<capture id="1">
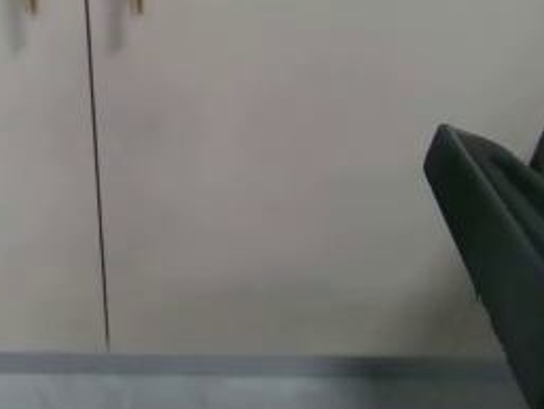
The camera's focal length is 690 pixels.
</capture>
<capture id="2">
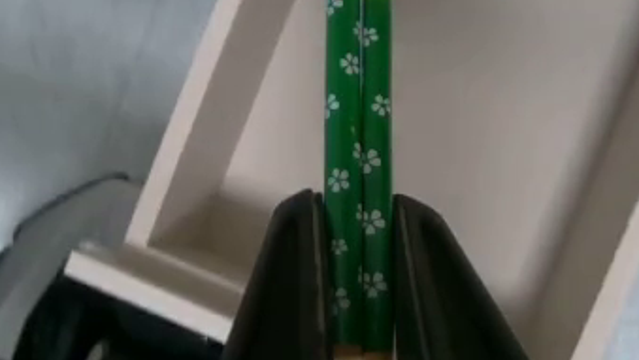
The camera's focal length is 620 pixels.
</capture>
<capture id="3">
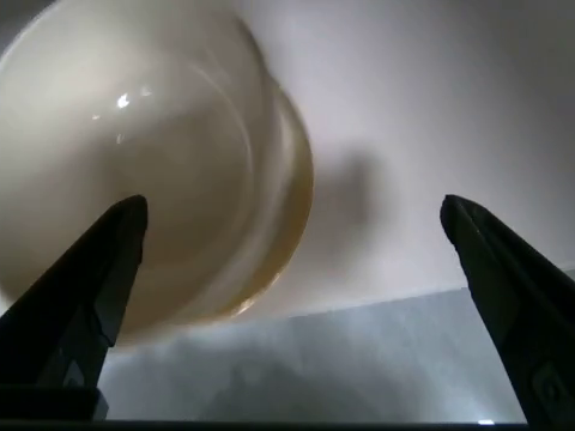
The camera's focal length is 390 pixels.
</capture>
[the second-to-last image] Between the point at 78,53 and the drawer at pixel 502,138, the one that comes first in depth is the drawer at pixel 502,138.
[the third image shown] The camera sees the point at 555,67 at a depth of 19.2 centimeters.
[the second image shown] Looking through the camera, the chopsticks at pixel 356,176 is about 13.2 centimeters away.
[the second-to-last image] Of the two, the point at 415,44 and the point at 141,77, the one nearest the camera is the point at 415,44.
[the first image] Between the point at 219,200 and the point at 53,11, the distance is 24.4 centimeters.
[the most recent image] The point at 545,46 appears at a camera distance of 19.5 centimeters.
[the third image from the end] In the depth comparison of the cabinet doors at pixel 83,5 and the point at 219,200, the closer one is the cabinet doors at pixel 83,5.
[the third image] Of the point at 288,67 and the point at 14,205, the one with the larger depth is the point at 288,67.
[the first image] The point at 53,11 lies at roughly 52.4 centimeters from the camera.
